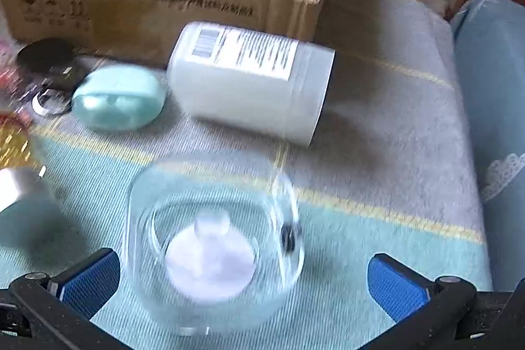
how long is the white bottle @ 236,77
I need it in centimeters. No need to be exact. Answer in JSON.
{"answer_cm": 8}
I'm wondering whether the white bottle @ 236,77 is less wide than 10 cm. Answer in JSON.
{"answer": true}
